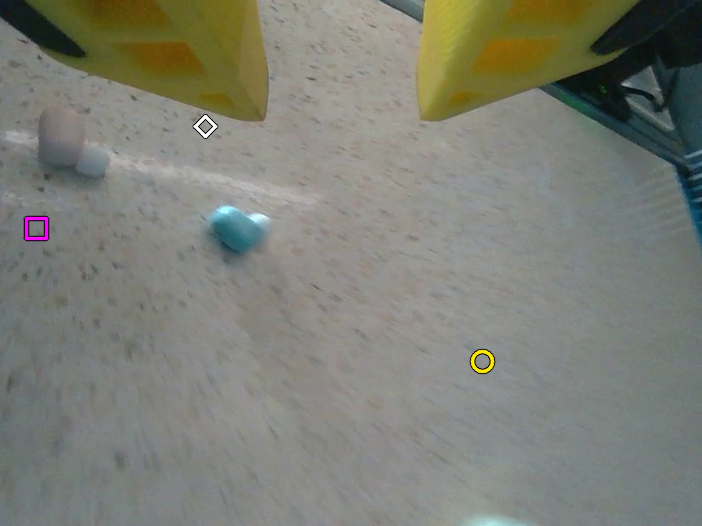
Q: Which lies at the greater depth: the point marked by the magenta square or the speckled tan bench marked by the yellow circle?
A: The speckled tan bench marked by the yellow circle.
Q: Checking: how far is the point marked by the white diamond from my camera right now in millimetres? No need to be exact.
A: Approx. 199 millimetres.
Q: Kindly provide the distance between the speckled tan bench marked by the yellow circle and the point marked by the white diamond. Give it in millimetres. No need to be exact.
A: Approx. 203 millimetres.
